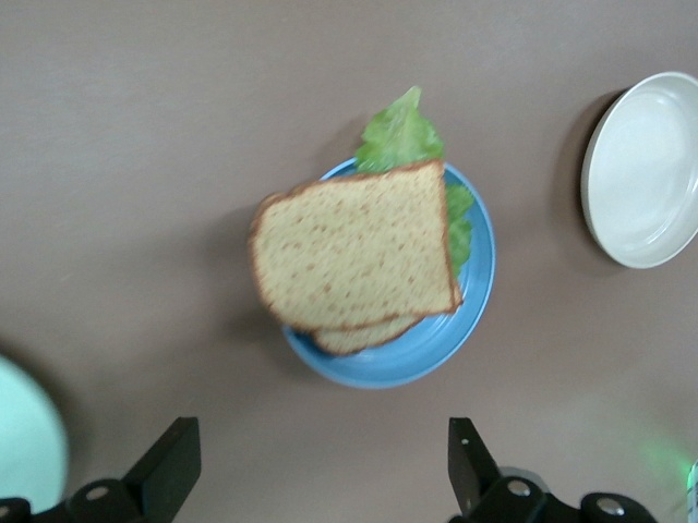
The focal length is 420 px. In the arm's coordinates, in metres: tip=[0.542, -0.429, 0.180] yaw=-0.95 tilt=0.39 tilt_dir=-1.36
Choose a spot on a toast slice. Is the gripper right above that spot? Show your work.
Toast slice: at (350, 250)
Spot straight below the gripper: (263, 305)
Offset right in the image ≈ 0.066 m
Offset up in the image ≈ 0.036 m
Image right, in the arm's axes = (cos(yaw), sin(yaw)) = (cos(-0.95), sin(-0.95)) = (0.582, -0.813)
Image up, in the arm's axes = (-sin(yaw), cos(yaw)) = (0.813, 0.582)
Move = offset right × image right + offset up × image up = 0.066 × (0.582, -0.813) + 0.036 × (0.813, 0.582) = (0.068, -0.033) m
Goal = tip + move = (0.542, -0.429) + (0.068, -0.033) = (0.610, -0.462) m
Distance to move = √(0.068² + (-0.033)²) = 0.076 m
Lined up (within 0.02 m)? 0.076 ≥ 0.02, so no
